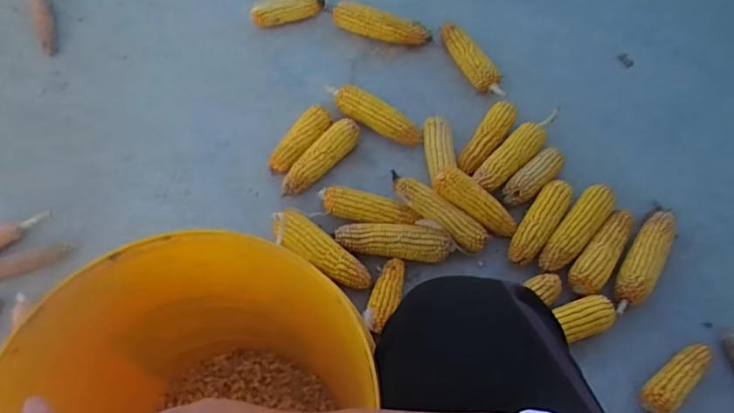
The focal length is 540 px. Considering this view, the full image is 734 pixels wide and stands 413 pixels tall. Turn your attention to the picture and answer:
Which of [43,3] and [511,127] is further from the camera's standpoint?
[43,3]

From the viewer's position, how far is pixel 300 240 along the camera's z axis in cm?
79.1

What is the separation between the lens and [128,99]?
0.96m

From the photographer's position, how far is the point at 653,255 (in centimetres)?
77.5

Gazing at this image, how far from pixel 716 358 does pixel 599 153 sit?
427 millimetres

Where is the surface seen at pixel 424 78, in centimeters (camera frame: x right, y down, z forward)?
(11.0, -24.5, 102.8)

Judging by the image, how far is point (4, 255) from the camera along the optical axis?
777mm

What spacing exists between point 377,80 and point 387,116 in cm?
13.8

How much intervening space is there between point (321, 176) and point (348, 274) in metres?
0.19

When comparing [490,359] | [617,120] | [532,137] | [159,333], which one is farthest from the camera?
[617,120]

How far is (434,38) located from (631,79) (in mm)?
391

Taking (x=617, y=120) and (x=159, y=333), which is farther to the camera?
(x=617, y=120)

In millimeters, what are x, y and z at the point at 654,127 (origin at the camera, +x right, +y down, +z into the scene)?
(532, -147, 996)

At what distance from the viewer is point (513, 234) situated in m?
0.83

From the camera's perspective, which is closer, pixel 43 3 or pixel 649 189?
pixel 649 189

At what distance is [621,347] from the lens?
2.387 ft

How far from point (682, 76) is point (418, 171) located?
0.56 m

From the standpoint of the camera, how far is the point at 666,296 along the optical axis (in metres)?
0.77

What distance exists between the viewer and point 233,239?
0.46 m

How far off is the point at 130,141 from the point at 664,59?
999mm

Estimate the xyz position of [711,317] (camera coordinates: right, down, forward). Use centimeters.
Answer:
(49.2, 15.8, 76.7)

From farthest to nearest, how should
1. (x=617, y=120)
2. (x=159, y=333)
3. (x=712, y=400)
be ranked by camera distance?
(x=617, y=120) → (x=712, y=400) → (x=159, y=333)

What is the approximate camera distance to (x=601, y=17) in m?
1.08
